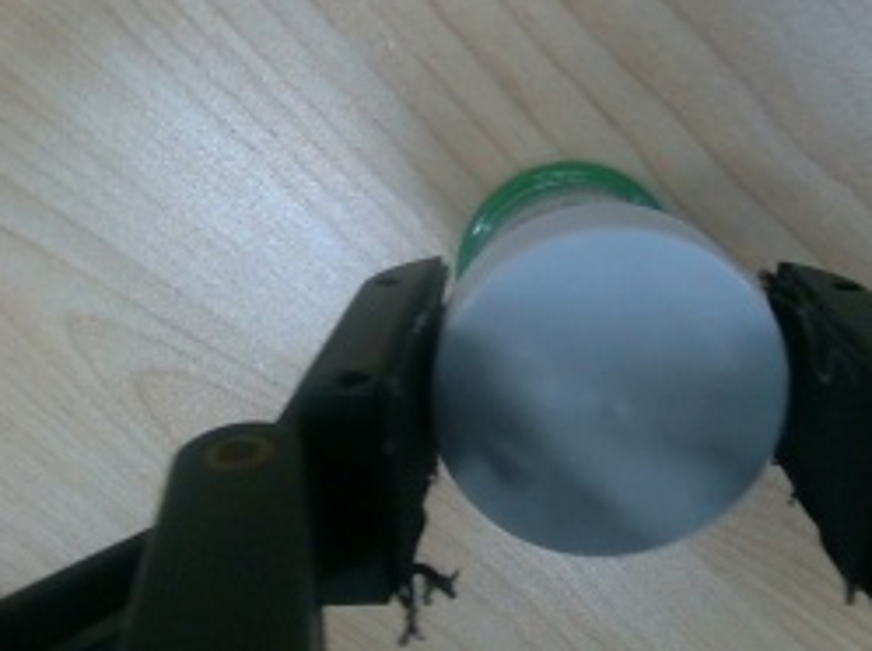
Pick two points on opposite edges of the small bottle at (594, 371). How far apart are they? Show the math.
Physical span ~ 4.0 cm
Opposite edges: (484, 510), (703, 236)
Span in pixels = sqrt((703 - 484)**2 + (510 - 236)**2) = 351 px
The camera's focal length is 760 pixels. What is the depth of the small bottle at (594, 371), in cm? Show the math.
Distance from the camera = focal length * physical span / span in pixels = 760 * 4.0 / 351 = 8.7 cm
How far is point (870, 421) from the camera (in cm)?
7.7
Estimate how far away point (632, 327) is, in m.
0.083
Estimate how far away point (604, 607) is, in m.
0.155
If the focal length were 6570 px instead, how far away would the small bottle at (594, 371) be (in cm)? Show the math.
Distance from the camera = focal length * physical span / span in pixels = 6570 * 4.0 / 351 = 74.9 cm
